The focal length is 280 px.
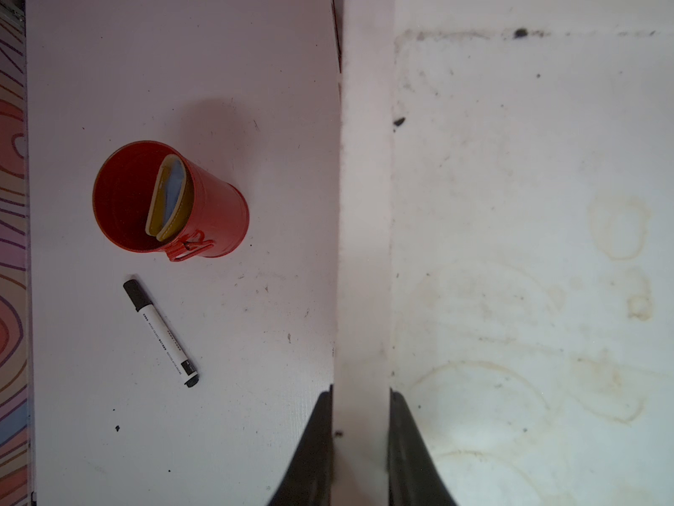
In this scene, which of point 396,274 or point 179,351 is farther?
point 179,351

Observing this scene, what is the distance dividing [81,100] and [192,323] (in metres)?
0.323

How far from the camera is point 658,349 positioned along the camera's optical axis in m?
0.095

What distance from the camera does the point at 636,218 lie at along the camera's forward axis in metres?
0.096

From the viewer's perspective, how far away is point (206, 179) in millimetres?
285

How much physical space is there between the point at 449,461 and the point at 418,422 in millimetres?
17

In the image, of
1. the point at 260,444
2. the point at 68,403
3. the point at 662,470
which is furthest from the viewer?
the point at 68,403

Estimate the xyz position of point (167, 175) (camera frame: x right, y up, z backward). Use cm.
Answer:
(-15.4, 6.6, -26.9)

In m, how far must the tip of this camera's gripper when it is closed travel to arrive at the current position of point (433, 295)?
0.045

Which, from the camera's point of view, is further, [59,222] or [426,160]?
[59,222]

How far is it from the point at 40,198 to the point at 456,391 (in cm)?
54.7

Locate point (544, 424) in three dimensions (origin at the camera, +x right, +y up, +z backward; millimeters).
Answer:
(75, -58, -97)

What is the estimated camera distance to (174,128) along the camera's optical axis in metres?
0.386

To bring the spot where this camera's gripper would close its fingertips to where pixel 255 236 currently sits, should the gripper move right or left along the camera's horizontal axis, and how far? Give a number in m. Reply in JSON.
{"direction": "left", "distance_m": 0.109}

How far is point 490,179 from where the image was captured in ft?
0.334

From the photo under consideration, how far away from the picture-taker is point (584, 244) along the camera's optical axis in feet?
0.321

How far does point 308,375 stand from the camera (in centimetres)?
34.8

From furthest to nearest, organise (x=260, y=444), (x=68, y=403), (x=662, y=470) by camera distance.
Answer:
(x=68, y=403), (x=260, y=444), (x=662, y=470)

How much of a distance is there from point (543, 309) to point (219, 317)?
1.150 feet

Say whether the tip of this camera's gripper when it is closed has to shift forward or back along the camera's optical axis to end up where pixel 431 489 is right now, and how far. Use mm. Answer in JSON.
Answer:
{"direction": "back", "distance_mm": 37}

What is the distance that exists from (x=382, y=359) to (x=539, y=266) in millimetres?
74

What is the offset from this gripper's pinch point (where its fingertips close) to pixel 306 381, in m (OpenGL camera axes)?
(-0.042, -0.097, -0.252)

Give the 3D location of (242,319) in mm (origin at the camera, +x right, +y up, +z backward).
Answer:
(-116, -77, -361)

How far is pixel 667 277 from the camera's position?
0.095 meters

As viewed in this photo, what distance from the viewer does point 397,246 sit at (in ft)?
0.339

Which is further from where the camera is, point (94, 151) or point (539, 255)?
point (94, 151)

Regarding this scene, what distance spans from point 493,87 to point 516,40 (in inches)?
0.78
